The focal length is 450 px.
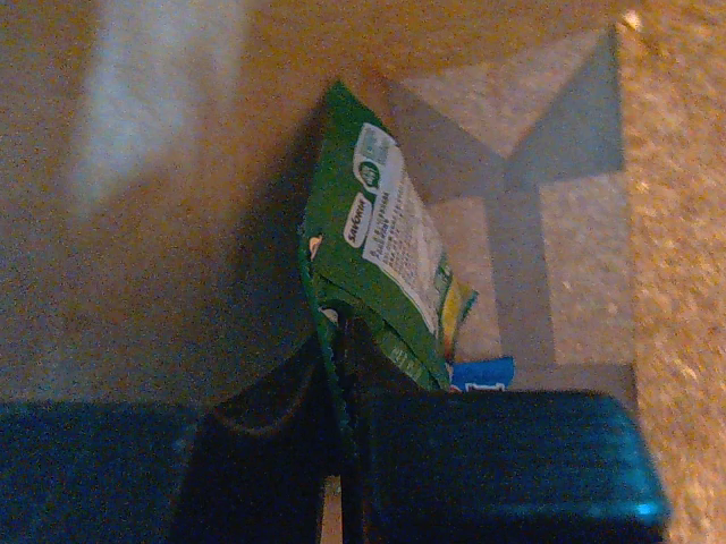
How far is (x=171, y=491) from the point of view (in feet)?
0.11

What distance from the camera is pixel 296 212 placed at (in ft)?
0.54

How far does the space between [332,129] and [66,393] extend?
11.5 cm

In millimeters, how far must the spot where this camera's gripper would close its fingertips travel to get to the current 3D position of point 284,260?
31

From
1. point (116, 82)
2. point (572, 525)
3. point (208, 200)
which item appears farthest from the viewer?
point (208, 200)

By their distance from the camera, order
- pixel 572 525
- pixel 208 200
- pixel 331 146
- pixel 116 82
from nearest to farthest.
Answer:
pixel 572 525
pixel 116 82
pixel 208 200
pixel 331 146

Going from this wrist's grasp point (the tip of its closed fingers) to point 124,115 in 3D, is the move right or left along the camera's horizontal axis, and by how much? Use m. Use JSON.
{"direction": "left", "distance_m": 0.047}

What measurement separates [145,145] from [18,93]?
0.089ft

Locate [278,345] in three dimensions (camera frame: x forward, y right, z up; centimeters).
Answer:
(15.4, -2.9, -2.4)

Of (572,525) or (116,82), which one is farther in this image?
(116,82)

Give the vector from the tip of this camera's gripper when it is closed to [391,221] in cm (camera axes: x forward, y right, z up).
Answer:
(1.1, 1.8, 3.6)

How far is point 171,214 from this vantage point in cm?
11.3

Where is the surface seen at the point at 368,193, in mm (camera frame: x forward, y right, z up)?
(156, 1, 29)

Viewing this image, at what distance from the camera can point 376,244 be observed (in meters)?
0.15

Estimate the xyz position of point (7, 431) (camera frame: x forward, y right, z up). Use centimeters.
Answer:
(3.2, -2.6, -1.1)

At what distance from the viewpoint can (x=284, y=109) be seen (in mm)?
160

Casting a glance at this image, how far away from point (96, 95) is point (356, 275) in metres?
0.08

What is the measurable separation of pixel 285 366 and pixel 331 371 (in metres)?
0.01

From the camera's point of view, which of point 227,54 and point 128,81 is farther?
point 227,54

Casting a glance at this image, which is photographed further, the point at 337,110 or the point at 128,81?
the point at 337,110

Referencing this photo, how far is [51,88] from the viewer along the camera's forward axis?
0.285 feet

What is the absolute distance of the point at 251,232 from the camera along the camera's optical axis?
0.14m

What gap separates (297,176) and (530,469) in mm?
150

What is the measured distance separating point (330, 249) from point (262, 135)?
0.157ft

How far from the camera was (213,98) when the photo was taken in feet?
0.42

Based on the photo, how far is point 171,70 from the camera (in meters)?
0.11
